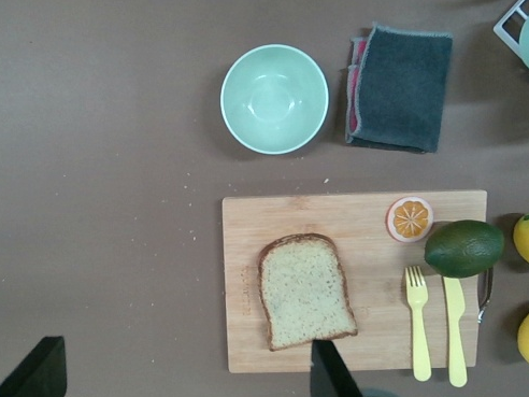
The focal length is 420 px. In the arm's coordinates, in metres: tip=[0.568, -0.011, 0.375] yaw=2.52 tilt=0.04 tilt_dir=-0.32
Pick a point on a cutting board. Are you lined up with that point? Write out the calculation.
Cutting board: pixel (373, 259)
Spot straight below the gripper: (220, 208)
Gap right in the image ≈ 0.193 m
Gap up in the image ≈ -0.066 m
Image right, in the arm's axes = (cos(yaw), sin(yaw)) = (cos(2.52), sin(2.52)) = (-0.813, 0.582)
Image up, in the arm's axes = (-sin(yaw), cos(yaw)) = (-0.582, -0.813)
Move = gap right · image right + gap up · image up = 0.193 · (-0.813, 0.582) + (-0.066) · (-0.582, -0.813) = (-0.118, 0.166) m
Target = tip + move = (0.568, -0.011) + (-0.118, 0.166) = (0.450, 0.155) m
Distance to move = √((-0.118)² + 0.166²) = 0.204 m
Lined up (within 0.02 m)? 0.204 ≥ 0.02, so no
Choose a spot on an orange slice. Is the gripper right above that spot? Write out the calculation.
Orange slice: pixel (412, 214)
Spot straight below the gripper: (220, 208)
Gap right in the image ≈ 0.236 m
Gap up in the image ≈ -0.008 m
Image right, in the arm's axes = (cos(yaw), sin(yaw)) = (cos(2.52), sin(2.52)) = (-0.813, 0.582)
Image up, in the arm's axes = (-sin(yaw), cos(yaw)) = (-0.582, -0.813)
Move = gap right · image right + gap up · image up = 0.236 · (-0.813, 0.582) + (-0.008) · (-0.582, -0.813) = (-0.187, 0.144) m
Target = tip + move = (0.568, -0.011) + (-0.187, 0.144) = (0.381, 0.133) m
Distance to move = √((-0.187)² + 0.144²) = 0.236 m
Lined up (within 0.02 m)? 0.236 ≥ 0.02, so no
